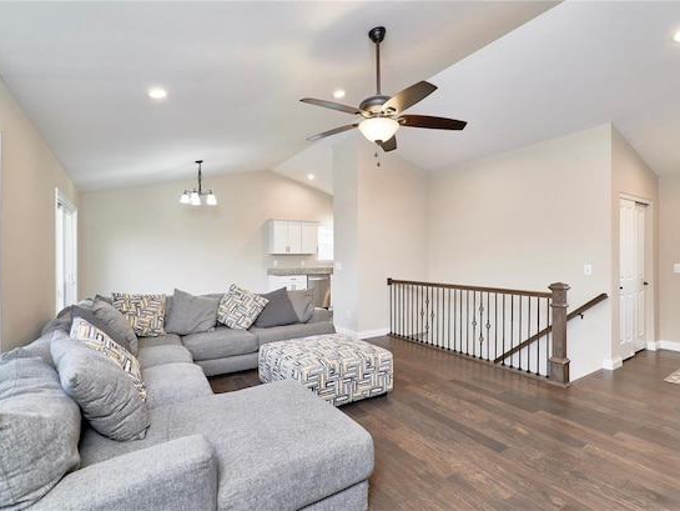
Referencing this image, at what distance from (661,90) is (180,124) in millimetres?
4626

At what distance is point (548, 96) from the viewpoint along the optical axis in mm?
3681

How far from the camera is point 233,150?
211 inches

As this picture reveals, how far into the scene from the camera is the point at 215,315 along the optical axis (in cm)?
418

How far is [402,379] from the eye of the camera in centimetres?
368

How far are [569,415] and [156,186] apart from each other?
723 cm

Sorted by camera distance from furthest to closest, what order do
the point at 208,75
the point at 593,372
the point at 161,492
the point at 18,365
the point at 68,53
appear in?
the point at 593,372 → the point at 208,75 → the point at 68,53 → the point at 18,365 → the point at 161,492

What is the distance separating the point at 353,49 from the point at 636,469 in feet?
10.9

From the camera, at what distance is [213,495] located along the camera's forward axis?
4.60 ft

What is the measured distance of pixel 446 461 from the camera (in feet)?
7.35

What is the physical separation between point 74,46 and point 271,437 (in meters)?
2.35

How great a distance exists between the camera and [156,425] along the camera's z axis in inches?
72.9

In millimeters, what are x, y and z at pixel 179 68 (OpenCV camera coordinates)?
(-1099, -1279, 2502)

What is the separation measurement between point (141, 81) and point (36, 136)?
4.36ft

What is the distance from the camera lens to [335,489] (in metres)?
1.67

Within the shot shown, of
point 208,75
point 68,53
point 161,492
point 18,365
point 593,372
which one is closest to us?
point 161,492

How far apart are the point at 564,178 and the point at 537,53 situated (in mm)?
1787

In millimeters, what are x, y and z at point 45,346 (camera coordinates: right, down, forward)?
(-1711, 529, 2138)

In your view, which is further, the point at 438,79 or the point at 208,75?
the point at 438,79

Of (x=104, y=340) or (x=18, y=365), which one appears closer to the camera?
(x=18, y=365)

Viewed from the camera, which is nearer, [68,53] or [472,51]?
[68,53]

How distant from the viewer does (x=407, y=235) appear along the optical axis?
19.3 feet

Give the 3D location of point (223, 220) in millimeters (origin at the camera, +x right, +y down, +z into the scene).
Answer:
(-2395, -723, 7553)
